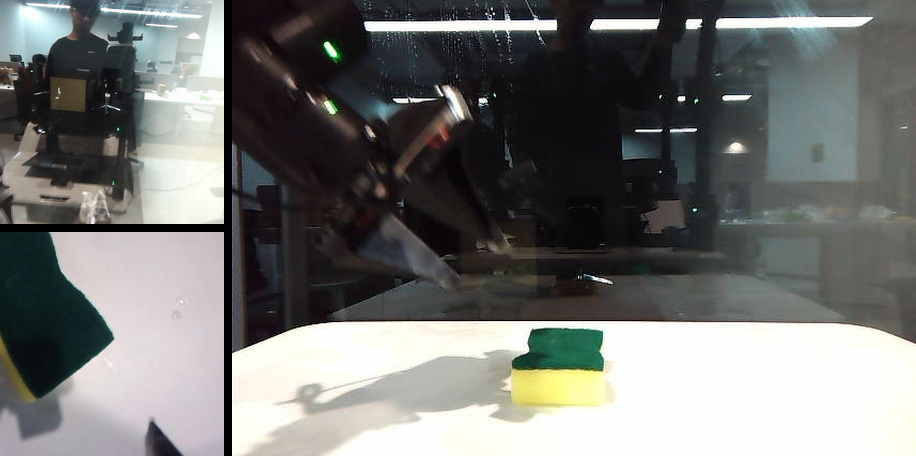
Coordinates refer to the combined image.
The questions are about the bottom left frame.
In the gripper's forward direction, the gap from the tips to the sponge @ (x=31, y=303) measures 4 inches.
Measured left/right from the fingertips, the sponge @ (x=31, y=303) sits 1 inch left.
